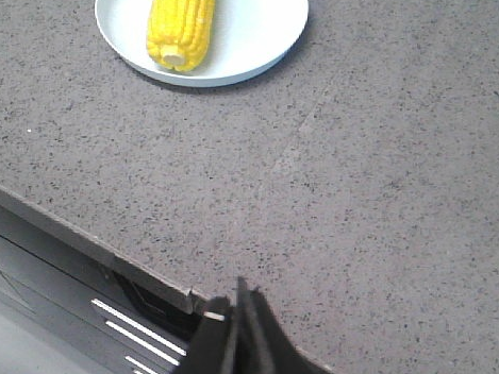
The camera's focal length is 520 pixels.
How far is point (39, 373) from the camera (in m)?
1.17
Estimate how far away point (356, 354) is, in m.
0.32
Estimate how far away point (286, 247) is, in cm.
35.5
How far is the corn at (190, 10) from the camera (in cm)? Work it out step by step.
Actual size: about 5.1 cm
Endpoints: (151, 5), (214, 13)
Apparent size = sqrt((214 - 151)^2 + (13 - 5)^2) = 64 px
Distance = focal length * actual size / apparent size = 520 * 5.1 / 64 = 41.4 cm
